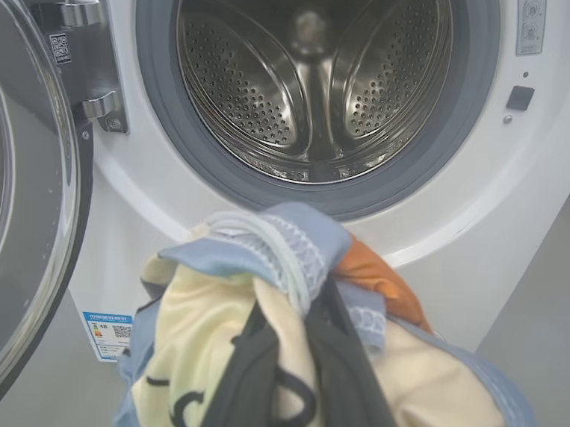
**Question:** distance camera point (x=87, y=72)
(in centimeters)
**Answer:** approximately 30.5 centimeters

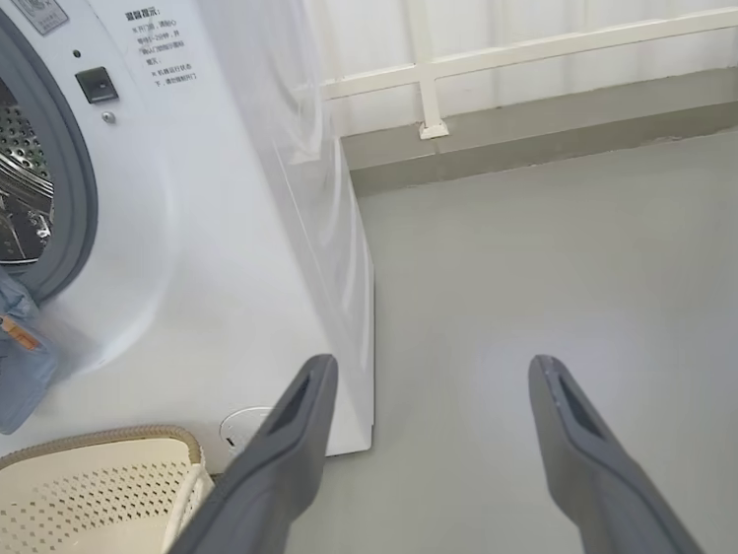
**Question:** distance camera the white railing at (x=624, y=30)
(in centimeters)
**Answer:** approximately 99.6 centimeters

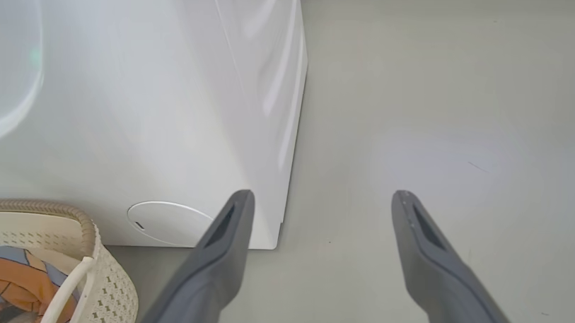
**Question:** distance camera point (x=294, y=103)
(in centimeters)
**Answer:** approximately 51.8 centimeters

